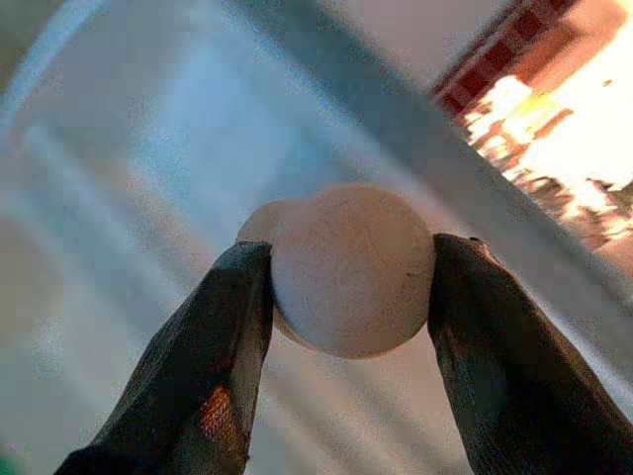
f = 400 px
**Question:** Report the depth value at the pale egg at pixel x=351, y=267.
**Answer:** roughly 3.3 in

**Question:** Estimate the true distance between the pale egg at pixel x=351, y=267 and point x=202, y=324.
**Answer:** roughly 1.3 in

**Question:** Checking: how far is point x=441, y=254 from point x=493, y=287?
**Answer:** roughly 0.6 in

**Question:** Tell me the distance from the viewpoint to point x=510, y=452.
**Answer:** roughly 2.4 in

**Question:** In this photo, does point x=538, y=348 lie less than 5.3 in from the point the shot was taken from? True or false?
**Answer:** true

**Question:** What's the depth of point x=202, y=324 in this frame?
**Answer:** roughly 2.6 in

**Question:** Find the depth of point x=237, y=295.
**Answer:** roughly 2.8 in

